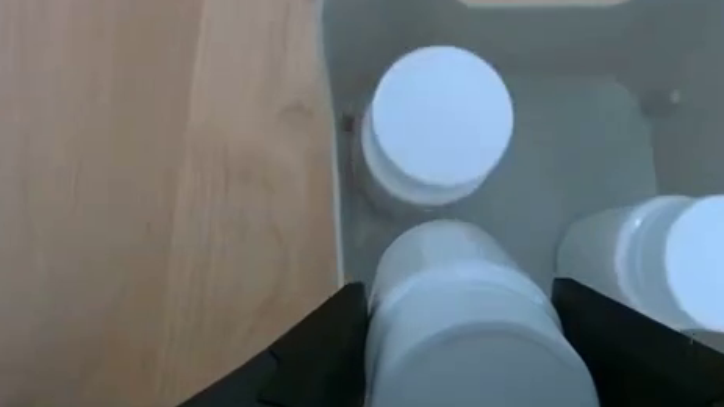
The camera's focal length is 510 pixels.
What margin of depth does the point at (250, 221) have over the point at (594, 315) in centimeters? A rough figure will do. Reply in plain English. by 11 cm
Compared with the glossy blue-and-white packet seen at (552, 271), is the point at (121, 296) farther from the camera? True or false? I can't find the glossy blue-and-white packet in this picture.
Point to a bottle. (476, 360)
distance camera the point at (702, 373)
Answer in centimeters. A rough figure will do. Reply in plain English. It's 6 cm away.
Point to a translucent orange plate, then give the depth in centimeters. I can't tell, because I don't see any translucent orange plate.
